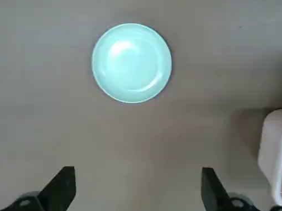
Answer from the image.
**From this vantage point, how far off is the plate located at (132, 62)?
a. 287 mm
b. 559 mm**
b

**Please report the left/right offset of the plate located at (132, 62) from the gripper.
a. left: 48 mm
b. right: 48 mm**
a

